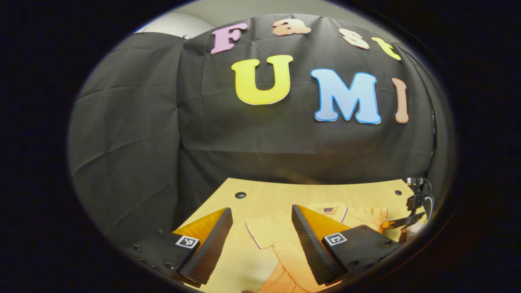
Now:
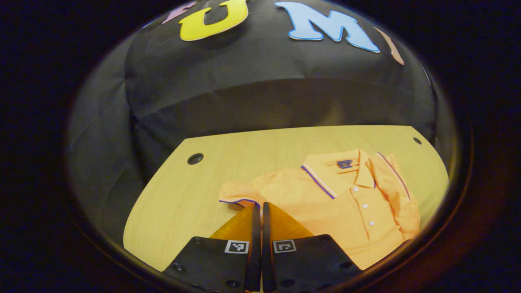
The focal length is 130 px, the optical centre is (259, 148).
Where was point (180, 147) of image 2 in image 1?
[226, 183]
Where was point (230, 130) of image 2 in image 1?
[263, 178]
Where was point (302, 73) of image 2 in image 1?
[316, 150]
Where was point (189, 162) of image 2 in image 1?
[235, 196]
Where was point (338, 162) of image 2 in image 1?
[324, 209]
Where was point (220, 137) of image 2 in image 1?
[257, 182]
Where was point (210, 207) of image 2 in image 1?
[253, 222]
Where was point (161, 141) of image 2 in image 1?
[203, 171]
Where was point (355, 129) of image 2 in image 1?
[346, 186]
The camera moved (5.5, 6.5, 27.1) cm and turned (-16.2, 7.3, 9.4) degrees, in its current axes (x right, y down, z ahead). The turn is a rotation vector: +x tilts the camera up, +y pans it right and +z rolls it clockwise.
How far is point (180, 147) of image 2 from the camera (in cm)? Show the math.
Same point in image 1: (226, 183)
Lens distortion: too large to triangulate
Estimated depth ≈ 43.1 cm
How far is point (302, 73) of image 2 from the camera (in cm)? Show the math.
Same point in image 1: (316, 150)
Lens distortion: too large to triangulate
Estimated depth ≈ 33.8 cm
